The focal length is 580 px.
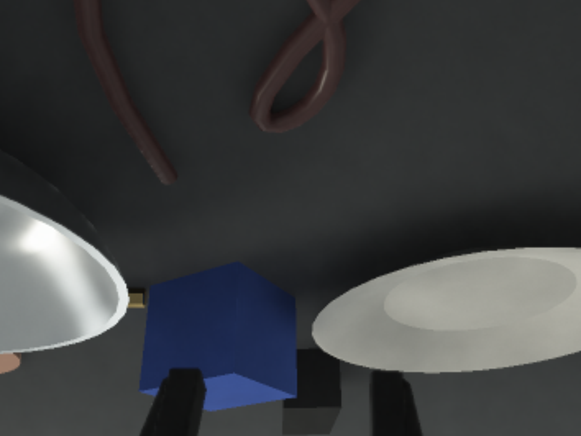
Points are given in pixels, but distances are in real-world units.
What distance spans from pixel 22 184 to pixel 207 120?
53mm

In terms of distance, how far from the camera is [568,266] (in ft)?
0.823

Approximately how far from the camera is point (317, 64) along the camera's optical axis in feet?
0.510

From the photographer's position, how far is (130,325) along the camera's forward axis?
32.2 cm

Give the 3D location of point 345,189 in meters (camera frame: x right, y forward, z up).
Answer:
(0.020, 0.206, 0.010)

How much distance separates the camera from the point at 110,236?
0.773 feet

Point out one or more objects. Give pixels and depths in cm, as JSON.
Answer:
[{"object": "plate", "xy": [491, 308], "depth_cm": 29.7}, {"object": "block", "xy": [224, 336], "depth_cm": 24.0}]

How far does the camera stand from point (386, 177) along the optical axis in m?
0.200

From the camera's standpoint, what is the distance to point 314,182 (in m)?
0.203

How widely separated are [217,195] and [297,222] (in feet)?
0.112

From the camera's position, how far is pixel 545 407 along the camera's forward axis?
53.3 cm

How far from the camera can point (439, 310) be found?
0.979 ft

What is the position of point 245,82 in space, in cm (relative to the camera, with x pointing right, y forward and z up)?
(-1.2, 16.2, 3.6)
